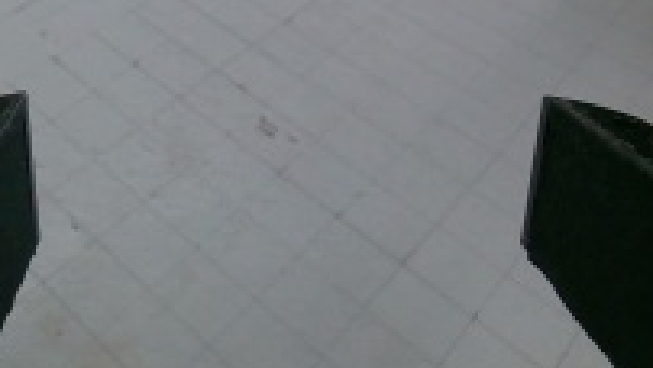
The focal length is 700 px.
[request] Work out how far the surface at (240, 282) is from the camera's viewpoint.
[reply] roughly 20.7 cm
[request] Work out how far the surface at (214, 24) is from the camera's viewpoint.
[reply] roughly 27.1 cm
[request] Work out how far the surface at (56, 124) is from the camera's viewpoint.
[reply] roughly 22.9 cm
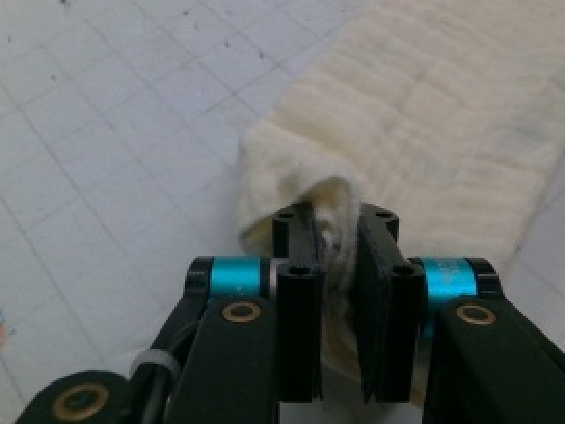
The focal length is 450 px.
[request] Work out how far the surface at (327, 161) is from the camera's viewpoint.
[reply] roughly 10.3 cm
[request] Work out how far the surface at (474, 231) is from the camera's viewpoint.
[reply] roughly 10.1 cm
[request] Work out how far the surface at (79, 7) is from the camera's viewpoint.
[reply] roughly 18.3 cm
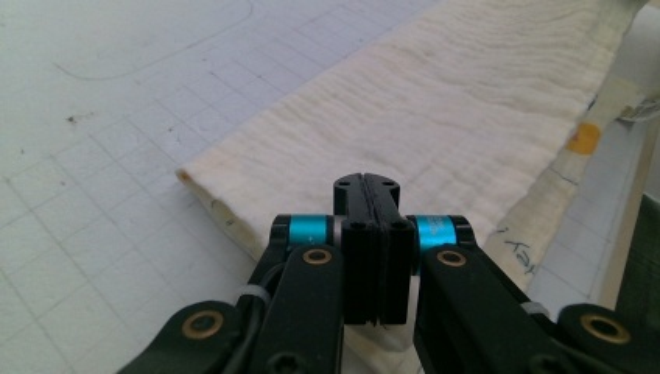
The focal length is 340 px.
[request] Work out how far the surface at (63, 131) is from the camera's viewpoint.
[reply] roughly 17.5 cm
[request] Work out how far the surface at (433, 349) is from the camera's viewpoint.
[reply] roughly 7.0 cm
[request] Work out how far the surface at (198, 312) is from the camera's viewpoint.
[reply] roughly 5.8 cm
